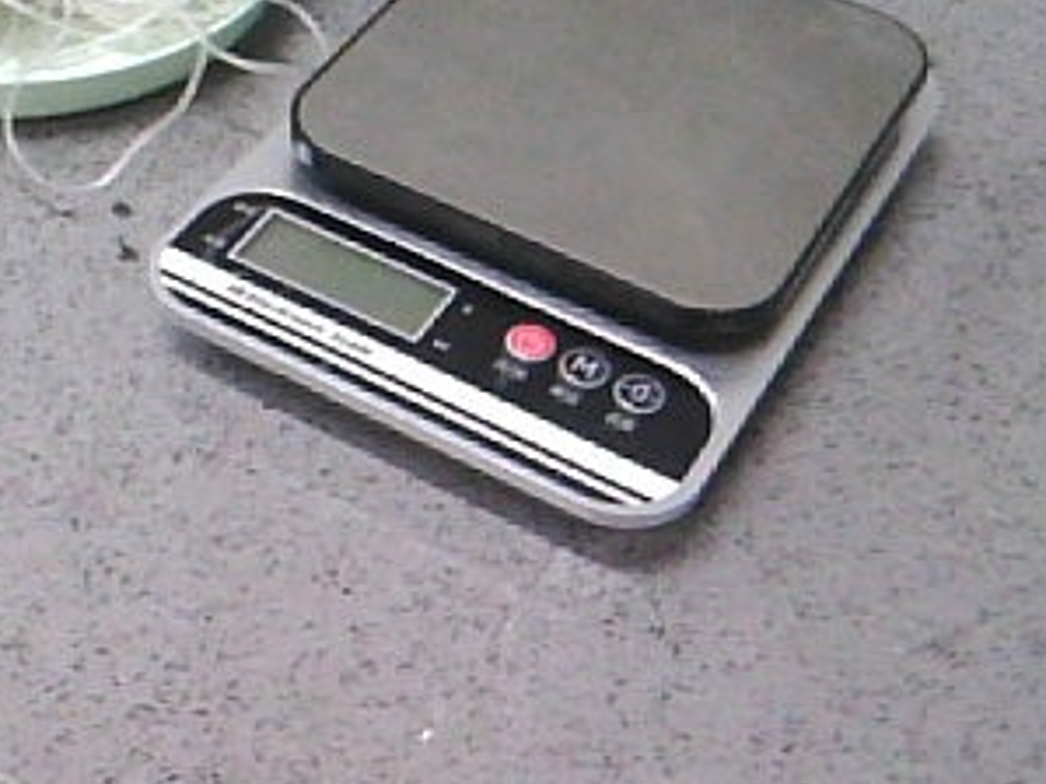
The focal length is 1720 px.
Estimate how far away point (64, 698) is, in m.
0.37
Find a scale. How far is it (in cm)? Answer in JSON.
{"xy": [550, 218], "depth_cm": 42.4}
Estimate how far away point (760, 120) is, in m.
0.45
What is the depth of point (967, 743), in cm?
37.5
